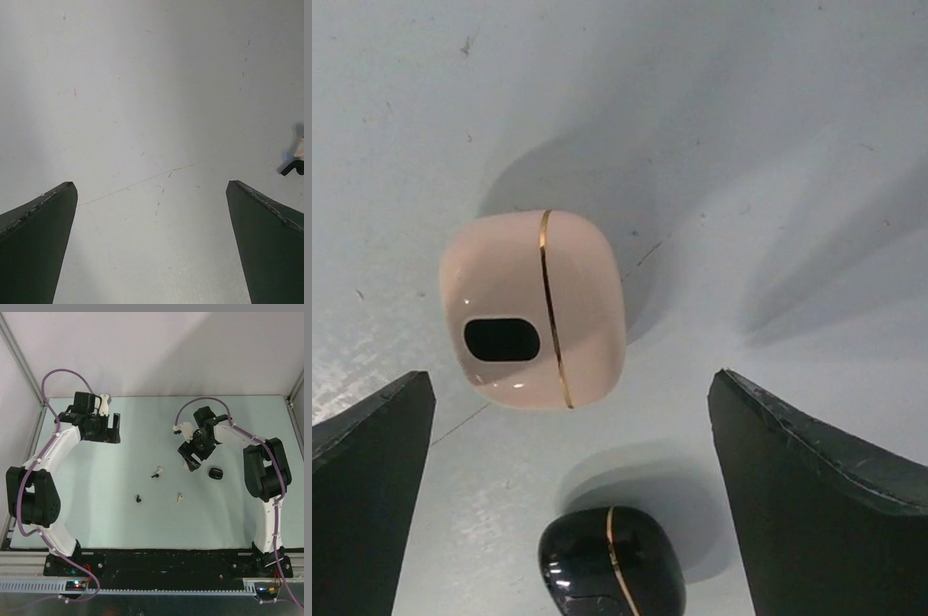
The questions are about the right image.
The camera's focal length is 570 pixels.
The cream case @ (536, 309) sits 1.1in from the gripper's fingertips.
